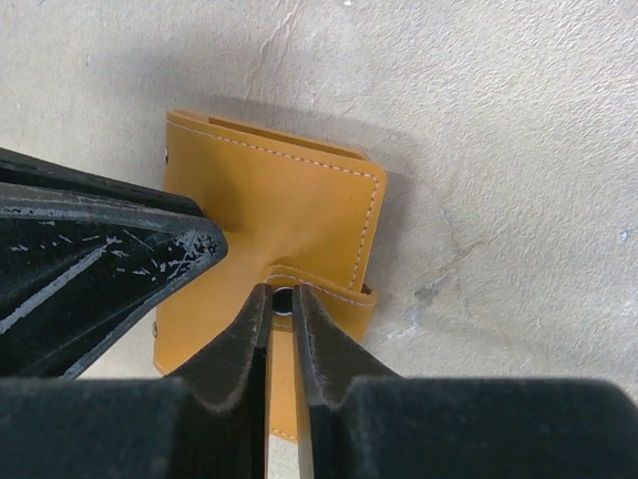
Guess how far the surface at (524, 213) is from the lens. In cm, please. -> 13.9 centimetres
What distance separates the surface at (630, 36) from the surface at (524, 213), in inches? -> 1.9 inches
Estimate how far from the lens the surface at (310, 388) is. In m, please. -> 0.071 metres
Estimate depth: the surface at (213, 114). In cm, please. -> 16.5 centimetres
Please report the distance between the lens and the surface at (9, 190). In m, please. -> 0.103 metres
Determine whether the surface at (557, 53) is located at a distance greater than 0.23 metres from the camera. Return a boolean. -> false
